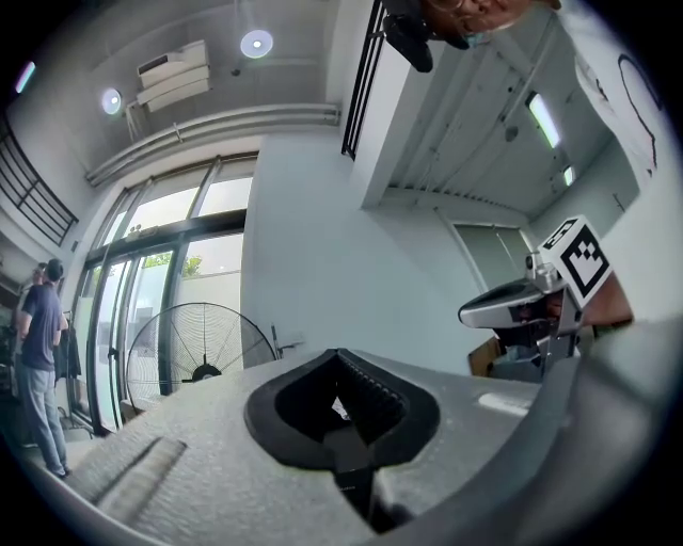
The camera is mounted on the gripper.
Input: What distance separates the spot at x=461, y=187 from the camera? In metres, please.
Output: Around 1.99 metres.
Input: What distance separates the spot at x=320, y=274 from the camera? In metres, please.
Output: Around 1.27 metres.
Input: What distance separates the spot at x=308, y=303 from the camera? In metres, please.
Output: Around 1.15 metres.
